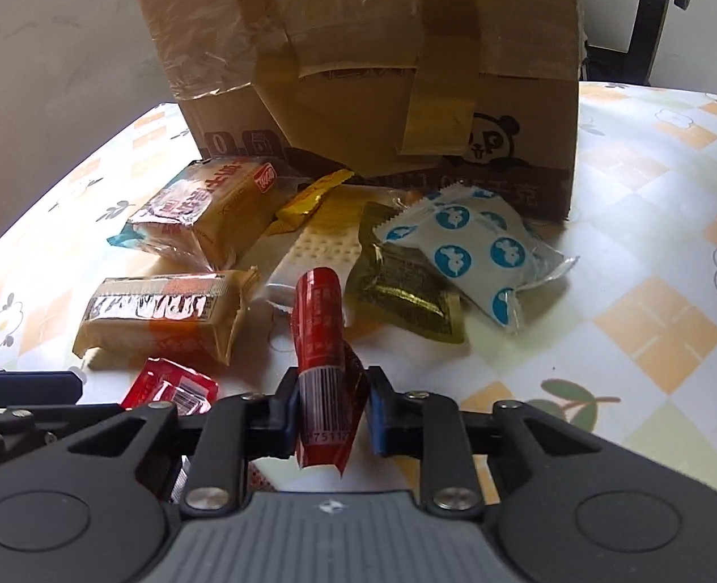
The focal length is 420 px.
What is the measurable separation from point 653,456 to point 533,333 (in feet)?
0.26

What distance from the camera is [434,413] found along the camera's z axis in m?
0.09

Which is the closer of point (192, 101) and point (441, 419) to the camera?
point (441, 419)

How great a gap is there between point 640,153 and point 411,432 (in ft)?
0.98

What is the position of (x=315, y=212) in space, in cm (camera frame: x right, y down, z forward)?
(-2.5, -4.7, 24.9)

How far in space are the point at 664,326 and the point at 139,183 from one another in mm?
466

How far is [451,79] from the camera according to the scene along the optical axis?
0.557 feet

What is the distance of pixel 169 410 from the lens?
0.08 m

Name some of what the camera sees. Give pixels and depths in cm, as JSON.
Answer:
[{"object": "red packet", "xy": [323, 346], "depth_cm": 12.0}]

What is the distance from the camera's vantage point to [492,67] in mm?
177

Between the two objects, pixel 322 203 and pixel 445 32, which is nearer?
pixel 445 32

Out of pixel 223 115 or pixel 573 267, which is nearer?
pixel 573 267

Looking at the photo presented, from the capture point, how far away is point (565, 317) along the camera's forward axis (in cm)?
18.3

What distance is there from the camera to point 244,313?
21.1cm

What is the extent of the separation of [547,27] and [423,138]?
0.08 m

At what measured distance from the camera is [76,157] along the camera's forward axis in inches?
39.21

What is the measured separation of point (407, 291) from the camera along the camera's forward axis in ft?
0.65

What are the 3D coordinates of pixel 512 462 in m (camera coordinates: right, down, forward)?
(0.031, 0.034, 0.075)
